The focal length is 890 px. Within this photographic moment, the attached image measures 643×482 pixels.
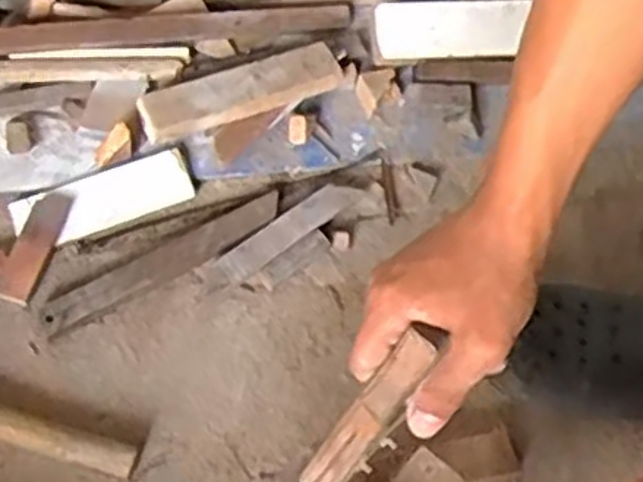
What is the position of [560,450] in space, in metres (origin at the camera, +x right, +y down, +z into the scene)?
(0.209, 0.182, 0.853)

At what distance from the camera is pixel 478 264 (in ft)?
1.50

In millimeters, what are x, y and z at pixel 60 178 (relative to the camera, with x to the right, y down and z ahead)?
(-268, -64, 896)

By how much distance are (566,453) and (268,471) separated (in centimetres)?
26.6

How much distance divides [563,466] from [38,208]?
0.54 meters

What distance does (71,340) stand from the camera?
0.81 metres

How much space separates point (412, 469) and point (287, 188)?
395 mm

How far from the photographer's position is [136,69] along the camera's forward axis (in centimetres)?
93.7

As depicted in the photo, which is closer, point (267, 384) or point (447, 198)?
point (267, 384)

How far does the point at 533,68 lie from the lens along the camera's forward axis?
1.381ft

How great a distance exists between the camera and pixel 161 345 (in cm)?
84.0

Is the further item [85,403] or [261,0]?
[261,0]

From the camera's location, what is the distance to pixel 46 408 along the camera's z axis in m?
0.79

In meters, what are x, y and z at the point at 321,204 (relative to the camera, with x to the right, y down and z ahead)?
(-0.001, -0.038, 0.908)

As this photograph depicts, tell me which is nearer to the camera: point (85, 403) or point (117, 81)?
point (85, 403)

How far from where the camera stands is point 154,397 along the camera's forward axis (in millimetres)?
816

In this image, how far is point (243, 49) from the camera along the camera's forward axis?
39.06 inches

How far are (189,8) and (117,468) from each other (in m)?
0.50

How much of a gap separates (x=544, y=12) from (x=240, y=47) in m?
0.62

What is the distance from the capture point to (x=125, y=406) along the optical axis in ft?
2.65

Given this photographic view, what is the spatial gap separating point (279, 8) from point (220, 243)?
0.30 meters
